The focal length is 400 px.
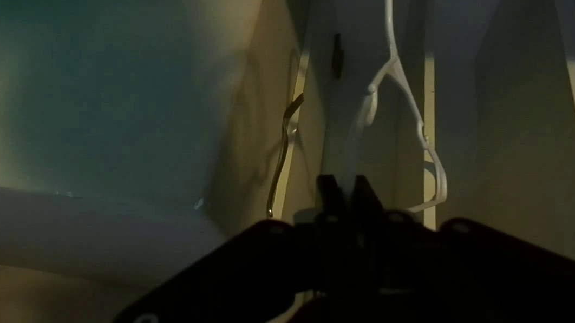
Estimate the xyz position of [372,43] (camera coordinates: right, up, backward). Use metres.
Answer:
(0.224, 0.316, -1.060)

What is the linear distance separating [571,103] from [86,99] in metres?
0.57

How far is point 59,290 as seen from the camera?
0.93 m

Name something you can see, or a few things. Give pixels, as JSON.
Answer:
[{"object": "hanger", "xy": [395, 65]}]

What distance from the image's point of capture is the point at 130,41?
13.84 inches

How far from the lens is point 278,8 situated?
0.44m

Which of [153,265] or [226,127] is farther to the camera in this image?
[153,265]

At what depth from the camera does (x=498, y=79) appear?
84.1cm

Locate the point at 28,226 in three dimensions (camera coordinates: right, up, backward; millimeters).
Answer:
(-284, -71, -427)

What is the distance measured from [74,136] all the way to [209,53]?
0.428ft

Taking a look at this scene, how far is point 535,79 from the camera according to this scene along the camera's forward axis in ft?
2.15

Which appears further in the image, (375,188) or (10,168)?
(375,188)

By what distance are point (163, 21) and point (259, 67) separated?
9.7 cm

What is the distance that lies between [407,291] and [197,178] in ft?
0.70

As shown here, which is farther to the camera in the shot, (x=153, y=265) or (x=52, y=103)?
(x=153, y=265)

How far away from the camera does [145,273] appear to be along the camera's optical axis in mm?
607

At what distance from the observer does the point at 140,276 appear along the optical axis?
66.4cm

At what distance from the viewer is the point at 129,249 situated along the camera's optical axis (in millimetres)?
449
